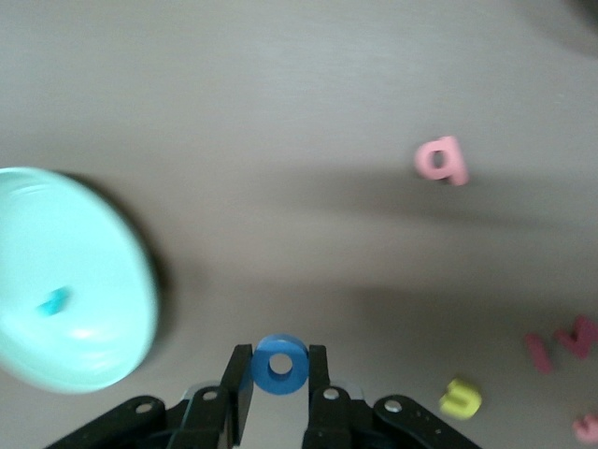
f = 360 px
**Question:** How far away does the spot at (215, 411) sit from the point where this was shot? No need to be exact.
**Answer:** Around 11cm.

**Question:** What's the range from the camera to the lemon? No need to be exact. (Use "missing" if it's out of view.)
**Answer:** missing

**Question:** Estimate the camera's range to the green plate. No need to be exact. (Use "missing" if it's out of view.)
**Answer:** Around 31cm.

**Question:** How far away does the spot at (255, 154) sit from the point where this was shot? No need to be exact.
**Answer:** Around 26cm.

